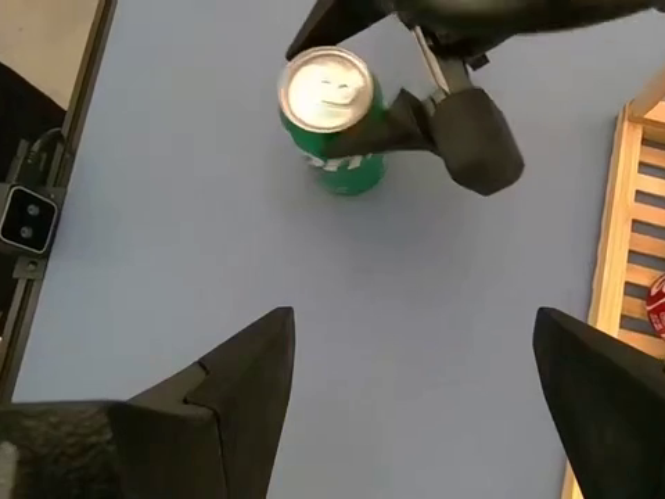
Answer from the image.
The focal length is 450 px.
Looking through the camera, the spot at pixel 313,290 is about 35.7 centimeters away.
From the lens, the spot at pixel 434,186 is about 37.7 centimeters away.
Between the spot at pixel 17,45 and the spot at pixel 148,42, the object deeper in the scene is the spot at pixel 17,45.
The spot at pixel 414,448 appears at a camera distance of 31.3 centimeters.
